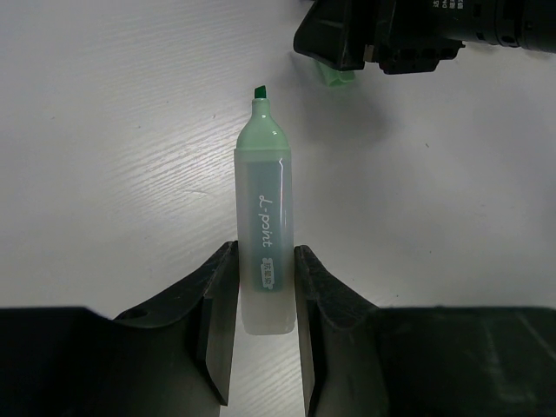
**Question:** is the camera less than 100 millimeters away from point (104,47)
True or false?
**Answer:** False

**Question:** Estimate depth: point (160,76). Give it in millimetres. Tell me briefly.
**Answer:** Point (160,76) lies at roughly 232 millimeters from the camera.

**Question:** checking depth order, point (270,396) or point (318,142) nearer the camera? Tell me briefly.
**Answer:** For point (270,396) versus point (318,142), closer to the camera is point (270,396).

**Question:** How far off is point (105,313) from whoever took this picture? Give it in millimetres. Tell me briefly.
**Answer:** Point (105,313) lies at roughly 190 millimeters from the camera.

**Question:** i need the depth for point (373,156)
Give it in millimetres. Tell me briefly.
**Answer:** In camera coordinates, point (373,156) has a depth of 271 millimeters.

